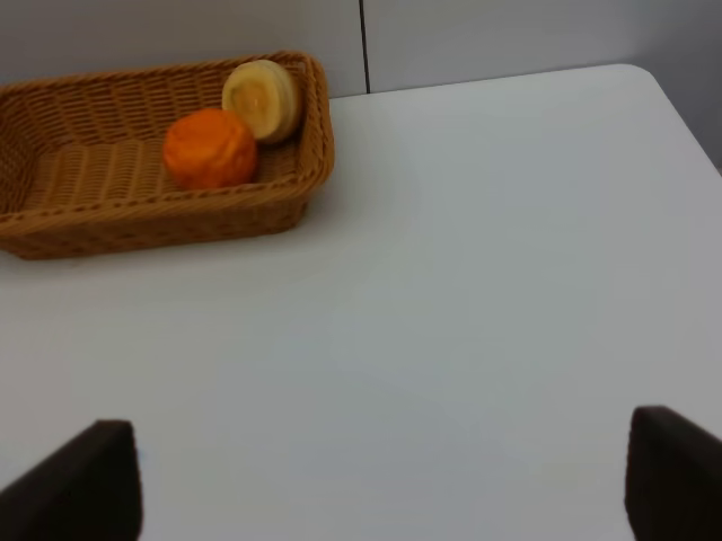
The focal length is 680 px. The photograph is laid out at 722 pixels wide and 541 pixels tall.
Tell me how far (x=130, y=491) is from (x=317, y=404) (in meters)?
0.320

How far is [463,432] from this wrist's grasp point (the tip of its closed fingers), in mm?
303

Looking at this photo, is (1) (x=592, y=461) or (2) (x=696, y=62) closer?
(1) (x=592, y=461)

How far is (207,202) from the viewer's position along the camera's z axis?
1.574 feet

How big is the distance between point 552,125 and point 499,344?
26.3 centimetres

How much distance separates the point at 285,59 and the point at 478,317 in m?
0.305

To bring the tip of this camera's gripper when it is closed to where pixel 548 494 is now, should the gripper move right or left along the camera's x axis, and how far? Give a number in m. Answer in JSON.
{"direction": "right", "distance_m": 0.101}

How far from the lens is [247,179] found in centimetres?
55.2

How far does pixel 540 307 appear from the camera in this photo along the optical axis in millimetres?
475

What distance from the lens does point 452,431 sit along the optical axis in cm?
41.1

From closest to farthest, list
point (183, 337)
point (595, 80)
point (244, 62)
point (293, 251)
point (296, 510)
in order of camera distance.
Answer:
point (296, 510) < point (183, 337) < point (293, 251) < point (244, 62) < point (595, 80)

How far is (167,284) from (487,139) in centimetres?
31.0

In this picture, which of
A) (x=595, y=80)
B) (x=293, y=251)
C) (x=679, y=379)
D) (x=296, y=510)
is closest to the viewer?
(x=296, y=510)

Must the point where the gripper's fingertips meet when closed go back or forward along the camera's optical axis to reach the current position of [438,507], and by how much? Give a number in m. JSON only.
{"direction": "forward", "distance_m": 0.259}

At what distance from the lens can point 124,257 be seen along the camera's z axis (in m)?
0.544

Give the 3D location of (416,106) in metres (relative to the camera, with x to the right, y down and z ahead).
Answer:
(0.057, -0.165, 0.665)

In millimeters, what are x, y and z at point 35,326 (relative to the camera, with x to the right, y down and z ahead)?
(-235, 37, 499)

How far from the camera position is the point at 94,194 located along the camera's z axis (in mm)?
583

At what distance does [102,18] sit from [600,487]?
0.537 m

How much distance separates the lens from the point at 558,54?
26.44 inches

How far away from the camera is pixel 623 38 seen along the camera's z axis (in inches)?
26.20

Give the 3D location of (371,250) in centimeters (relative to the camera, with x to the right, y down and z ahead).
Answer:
(1.0, -1.9, 52.8)

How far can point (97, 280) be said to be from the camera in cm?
52.9

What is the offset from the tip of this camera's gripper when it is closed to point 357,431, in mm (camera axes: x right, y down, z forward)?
(-6, 65, 297)

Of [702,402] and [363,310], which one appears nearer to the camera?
[702,402]

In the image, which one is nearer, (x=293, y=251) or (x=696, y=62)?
(x=293, y=251)

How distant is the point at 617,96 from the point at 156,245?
445 mm
